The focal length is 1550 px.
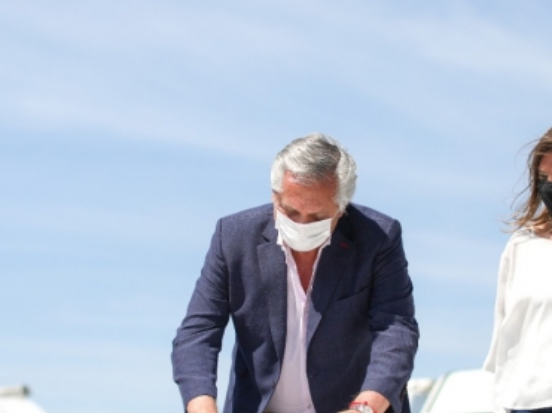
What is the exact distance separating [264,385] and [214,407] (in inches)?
13.3

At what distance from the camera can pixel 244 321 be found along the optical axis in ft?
17.2

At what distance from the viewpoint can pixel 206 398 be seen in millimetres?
4902

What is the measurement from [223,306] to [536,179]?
1260 mm

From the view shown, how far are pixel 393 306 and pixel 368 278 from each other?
0.42 ft

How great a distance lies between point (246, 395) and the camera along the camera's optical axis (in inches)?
207

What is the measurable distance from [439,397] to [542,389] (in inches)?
357

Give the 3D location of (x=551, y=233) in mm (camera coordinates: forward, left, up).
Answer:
(5631, -991, -99)

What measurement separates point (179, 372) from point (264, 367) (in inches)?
11.9

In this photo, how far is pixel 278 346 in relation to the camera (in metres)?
5.19

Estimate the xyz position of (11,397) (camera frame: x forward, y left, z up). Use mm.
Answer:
(23593, 4029, -2909)

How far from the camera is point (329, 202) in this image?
4.97 m

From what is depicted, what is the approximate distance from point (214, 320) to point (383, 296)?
1.88 ft

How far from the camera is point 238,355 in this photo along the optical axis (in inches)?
210

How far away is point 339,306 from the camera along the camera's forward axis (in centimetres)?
522

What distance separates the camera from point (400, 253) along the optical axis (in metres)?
5.32

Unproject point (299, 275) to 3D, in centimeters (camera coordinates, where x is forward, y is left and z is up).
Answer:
(528, -8, -23)

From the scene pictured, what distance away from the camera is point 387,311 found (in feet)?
17.2
